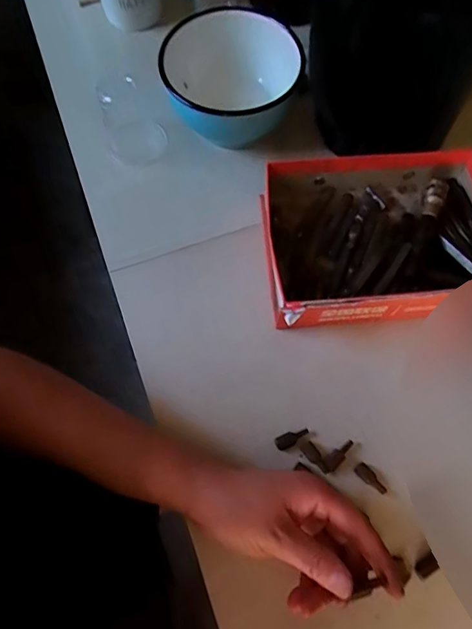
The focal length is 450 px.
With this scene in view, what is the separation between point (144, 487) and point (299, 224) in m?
0.28

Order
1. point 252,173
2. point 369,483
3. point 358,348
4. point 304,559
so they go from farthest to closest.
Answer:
point 252,173 → point 358,348 → point 369,483 → point 304,559

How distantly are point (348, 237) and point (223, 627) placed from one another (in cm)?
34.5

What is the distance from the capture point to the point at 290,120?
0.45m

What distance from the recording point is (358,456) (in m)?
0.37

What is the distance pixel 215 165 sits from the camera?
1.563 feet

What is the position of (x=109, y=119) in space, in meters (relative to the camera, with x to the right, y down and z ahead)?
(-0.136, -0.210, 0.501)

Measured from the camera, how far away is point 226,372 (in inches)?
16.90

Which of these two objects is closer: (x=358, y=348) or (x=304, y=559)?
(x=304, y=559)

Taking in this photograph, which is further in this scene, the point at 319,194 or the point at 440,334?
the point at 319,194

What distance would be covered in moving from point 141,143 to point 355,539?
0.44m

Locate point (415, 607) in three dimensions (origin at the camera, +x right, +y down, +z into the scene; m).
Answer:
(0.134, 0.219, 0.329)

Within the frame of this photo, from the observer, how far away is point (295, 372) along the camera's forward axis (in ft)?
1.39

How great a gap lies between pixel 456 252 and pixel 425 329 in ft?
0.27

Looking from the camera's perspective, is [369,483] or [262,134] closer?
[369,483]

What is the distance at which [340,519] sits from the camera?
0.997 feet

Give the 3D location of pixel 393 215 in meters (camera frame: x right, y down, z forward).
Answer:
(0.157, -0.099, 0.452)

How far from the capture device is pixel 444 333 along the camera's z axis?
0.39 metres

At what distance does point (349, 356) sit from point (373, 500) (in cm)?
12.6

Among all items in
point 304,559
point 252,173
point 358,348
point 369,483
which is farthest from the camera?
point 252,173

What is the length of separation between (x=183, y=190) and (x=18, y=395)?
265mm

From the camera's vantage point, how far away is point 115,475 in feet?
1.06

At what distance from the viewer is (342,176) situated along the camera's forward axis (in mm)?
447
